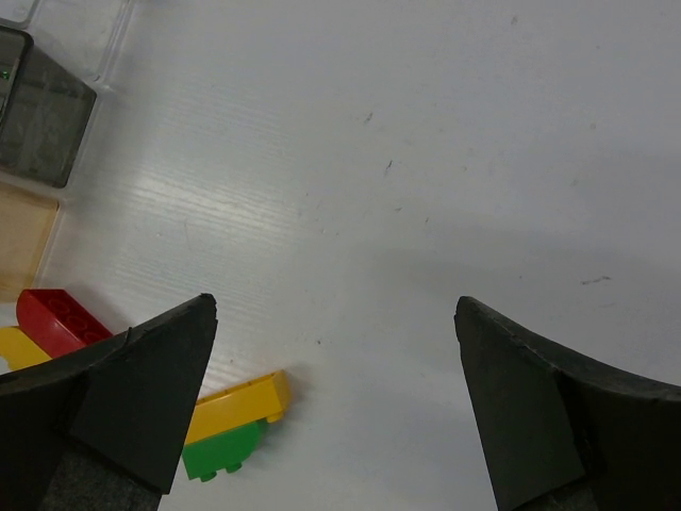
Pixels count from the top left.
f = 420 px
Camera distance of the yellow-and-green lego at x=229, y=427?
approximately 0.238 meters
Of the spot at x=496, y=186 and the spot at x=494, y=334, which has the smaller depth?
the spot at x=494, y=334
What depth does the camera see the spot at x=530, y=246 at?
approximately 0.269 meters
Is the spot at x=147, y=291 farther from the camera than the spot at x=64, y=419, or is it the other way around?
the spot at x=147, y=291
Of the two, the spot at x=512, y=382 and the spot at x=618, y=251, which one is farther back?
the spot at x=618, y=251
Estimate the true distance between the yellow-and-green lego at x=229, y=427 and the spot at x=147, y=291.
approximately 0.108 meters
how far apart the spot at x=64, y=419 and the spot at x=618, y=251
approximately 0.296 meters
